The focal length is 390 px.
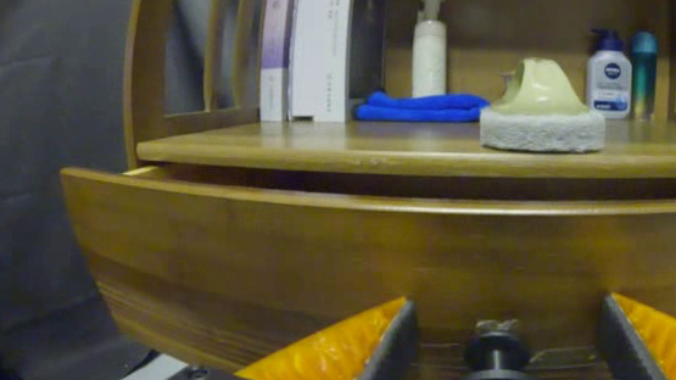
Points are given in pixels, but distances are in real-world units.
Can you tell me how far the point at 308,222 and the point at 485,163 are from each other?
0.309ft

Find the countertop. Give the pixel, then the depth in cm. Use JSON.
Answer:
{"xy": [402, 151], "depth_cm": 20.4}

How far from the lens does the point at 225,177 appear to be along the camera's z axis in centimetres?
26.1

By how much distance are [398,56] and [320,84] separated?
0.18 metres

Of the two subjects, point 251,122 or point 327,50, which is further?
point 251,122

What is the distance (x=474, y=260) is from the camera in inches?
5.20

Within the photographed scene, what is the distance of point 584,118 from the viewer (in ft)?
0.56

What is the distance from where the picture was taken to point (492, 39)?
461mm

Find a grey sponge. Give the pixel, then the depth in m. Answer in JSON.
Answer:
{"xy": [542, 127], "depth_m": 0.174}

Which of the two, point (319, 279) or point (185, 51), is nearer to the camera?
point (319, 279)

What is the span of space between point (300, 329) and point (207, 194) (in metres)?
0.08

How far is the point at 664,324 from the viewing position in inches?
3.43

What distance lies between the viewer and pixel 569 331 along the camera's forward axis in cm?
12.7

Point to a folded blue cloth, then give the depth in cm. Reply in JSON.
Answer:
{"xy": [420, 106], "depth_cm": 38.9}

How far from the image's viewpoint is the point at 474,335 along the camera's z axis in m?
0.14

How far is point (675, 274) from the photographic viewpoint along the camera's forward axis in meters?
0.10

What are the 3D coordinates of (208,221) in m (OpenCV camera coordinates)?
(-0.062, 0.017, 0.173)

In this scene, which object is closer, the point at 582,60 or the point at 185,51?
the point at 582,60

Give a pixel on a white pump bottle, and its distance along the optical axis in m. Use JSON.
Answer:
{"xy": [429, 44], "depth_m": 0.457}

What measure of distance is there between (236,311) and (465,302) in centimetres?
11.4

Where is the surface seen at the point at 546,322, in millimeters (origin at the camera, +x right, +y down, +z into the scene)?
(75, 62, 129)
